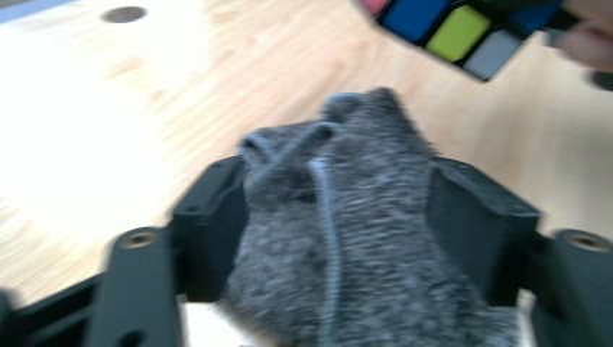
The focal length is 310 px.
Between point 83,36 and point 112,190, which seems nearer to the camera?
point 112,190

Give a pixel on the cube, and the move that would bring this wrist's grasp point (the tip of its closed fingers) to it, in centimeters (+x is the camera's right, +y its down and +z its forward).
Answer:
(448, 28), offset (3.5, -4.8, -1.4)

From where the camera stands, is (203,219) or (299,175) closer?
(203,219)

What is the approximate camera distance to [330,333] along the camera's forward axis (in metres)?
0.14

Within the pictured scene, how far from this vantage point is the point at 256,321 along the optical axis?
14.0 centimetres

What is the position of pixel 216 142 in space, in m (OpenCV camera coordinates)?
(-0.064, -0.022, 0.224)

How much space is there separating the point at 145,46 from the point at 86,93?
3.37 inches

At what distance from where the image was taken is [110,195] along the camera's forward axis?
190 millimetres

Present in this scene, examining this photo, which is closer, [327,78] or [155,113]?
[155,113]

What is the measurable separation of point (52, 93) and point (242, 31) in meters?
0.19

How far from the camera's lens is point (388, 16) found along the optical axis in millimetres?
95

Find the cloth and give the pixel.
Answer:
(339, 239)

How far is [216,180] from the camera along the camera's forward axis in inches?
3.34

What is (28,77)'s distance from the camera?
0.27 metres

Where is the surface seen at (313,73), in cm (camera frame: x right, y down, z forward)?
(0.6, -9.3, 29.0)

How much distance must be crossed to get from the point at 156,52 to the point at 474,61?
0.978 feet

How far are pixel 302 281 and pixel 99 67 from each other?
0.916ft

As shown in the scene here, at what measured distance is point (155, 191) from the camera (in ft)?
0.63

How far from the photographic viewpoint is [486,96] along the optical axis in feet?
0.89
